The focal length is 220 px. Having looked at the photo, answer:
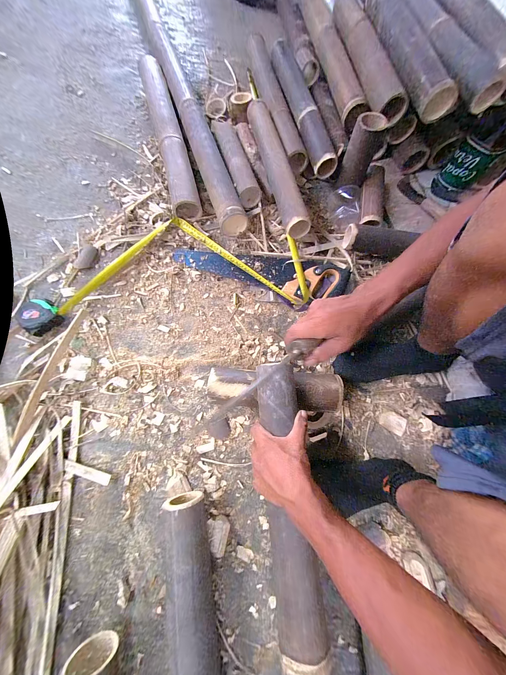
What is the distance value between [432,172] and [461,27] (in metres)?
0.269

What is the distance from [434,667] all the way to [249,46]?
1459 millimetres

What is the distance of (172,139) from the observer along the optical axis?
619mm

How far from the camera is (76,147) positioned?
0.699m

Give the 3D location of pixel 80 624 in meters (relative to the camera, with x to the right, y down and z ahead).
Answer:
(-0.301, 0.502, 0.386)

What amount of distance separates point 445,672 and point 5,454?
68.2cm

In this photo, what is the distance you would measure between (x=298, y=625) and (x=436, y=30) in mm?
1173

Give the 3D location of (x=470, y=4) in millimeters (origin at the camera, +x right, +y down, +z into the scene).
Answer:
(473, -724, 480)

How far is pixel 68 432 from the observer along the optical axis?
467 millimetres

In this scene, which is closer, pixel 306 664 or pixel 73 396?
pixel 306 664

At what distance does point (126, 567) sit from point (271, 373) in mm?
452

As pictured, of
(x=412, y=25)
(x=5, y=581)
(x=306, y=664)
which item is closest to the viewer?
(x=306, y=664)

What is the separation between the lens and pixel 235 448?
0.480 metres

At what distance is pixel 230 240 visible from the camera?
2.039ft

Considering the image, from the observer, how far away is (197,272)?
0.590 m

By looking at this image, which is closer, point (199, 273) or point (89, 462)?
point (89, 462)

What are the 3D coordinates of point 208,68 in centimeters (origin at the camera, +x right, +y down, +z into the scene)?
(-16.6, -101.2, 83.1)

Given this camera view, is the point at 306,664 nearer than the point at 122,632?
Yes

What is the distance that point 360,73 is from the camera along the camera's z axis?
0.613 meters

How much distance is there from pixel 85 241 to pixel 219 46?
965 mm

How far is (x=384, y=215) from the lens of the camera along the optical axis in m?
0.611

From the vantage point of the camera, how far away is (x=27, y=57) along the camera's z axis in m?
0.802

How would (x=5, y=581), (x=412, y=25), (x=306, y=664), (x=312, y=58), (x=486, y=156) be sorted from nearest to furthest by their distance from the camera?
(x=306, y=664) < (x=5, y=581) < (x=412, y=25) < (x=486, y=156) < (x=312, y=58)
